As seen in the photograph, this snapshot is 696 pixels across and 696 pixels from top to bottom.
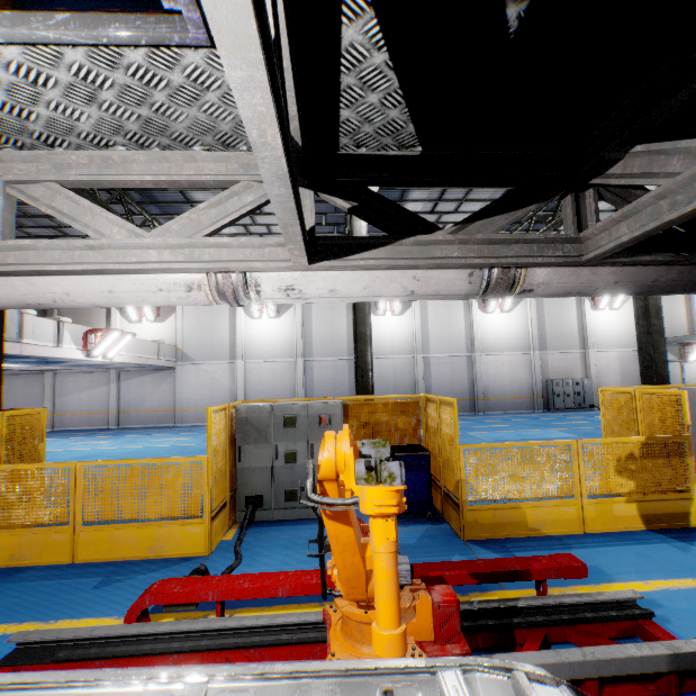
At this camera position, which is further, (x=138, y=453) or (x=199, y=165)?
(x=138, y=453)

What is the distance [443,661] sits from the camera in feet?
3.23

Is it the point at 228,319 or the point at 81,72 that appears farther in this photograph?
the point at 228,319

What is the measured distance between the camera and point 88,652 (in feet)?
10.4

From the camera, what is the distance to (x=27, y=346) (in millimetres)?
12193

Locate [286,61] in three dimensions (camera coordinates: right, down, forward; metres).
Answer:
(-0.26, -1.23, 1.56)

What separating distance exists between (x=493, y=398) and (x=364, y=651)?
77.5ft

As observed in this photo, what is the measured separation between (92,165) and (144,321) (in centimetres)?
2458

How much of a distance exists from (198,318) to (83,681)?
2497cm

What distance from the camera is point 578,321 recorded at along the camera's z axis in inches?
986

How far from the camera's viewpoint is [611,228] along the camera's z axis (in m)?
2.28

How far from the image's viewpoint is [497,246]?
2518mm

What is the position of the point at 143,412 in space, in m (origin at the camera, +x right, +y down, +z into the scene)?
(-13.29, 4.18, 23.51)

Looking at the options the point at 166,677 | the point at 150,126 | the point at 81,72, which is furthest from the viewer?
the point at 150,126

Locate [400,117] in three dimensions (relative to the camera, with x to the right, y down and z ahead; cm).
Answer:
(32, -140, 219)

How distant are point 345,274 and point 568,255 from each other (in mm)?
1570

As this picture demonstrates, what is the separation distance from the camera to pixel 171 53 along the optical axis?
68.2 inches

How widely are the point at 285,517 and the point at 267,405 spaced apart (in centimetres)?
216

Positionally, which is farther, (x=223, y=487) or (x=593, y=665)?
(x=223, y=487)

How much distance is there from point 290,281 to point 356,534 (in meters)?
1.87

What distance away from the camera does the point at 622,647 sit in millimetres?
2881

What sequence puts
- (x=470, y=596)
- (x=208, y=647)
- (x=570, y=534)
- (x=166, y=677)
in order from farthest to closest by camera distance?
(x=570, y=534)
(x=470, y=596)
(x=208, y=647)
(x=166, y=677)

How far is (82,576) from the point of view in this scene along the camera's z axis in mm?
5067
